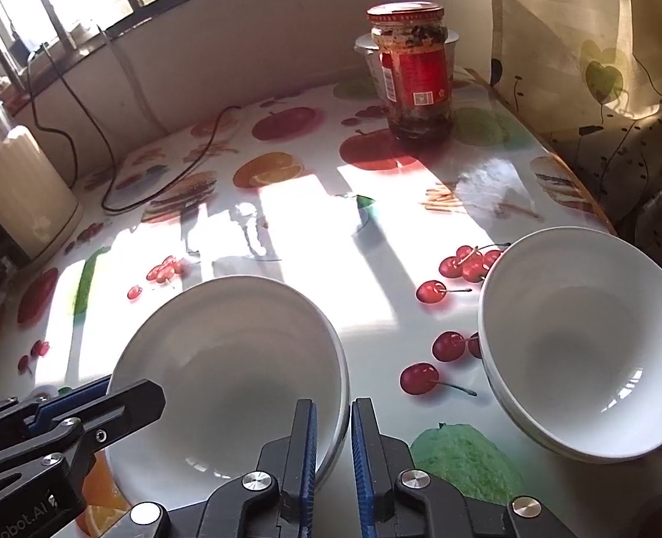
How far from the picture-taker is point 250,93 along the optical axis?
1.674 feet

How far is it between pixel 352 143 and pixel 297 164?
6.0 cm

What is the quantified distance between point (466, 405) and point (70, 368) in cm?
31.4

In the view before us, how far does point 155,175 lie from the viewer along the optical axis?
1.430 feet

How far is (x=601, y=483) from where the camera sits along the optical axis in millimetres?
118

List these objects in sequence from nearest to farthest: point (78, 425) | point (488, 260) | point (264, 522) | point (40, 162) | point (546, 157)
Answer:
point (264, 522), point (78, 425), point (488, 260), point (546, 157), point (40, 162)

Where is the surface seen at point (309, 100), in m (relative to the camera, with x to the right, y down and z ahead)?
(-0.029, -0.239, 0.468)

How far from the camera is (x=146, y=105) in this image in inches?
19.58

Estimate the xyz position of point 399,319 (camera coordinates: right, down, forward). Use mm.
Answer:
(41, 30, 211)

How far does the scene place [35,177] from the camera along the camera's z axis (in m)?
0.35

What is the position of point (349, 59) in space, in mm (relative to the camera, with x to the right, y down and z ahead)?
(27, -316, 477)

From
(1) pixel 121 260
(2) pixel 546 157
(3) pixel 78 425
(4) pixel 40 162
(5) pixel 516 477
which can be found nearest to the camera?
(3) pixel 78 425

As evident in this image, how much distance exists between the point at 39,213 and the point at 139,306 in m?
0.28

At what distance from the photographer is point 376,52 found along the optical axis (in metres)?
0.33

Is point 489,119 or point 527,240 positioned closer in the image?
point 527,240

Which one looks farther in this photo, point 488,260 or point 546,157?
point 546,157

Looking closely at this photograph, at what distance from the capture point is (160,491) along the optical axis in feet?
0.39

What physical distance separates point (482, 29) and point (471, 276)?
44.5 centimetres

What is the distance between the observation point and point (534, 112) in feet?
1.26

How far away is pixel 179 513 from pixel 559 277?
0.582 ft

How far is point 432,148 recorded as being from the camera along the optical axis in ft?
1.06

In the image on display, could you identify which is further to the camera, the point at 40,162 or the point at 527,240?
the point at 40,162

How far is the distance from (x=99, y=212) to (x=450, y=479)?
0.51m
